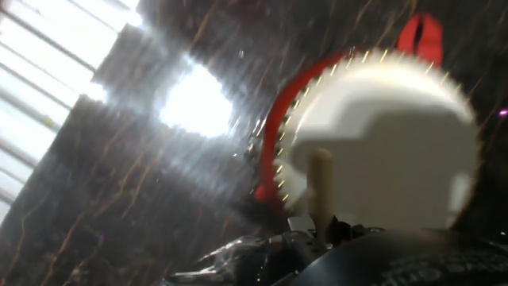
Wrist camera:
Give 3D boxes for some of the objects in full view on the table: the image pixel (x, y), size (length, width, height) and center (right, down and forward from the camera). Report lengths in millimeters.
red ribbon: [267, 193], [145, 38, 92], [26, -12, 337] mm

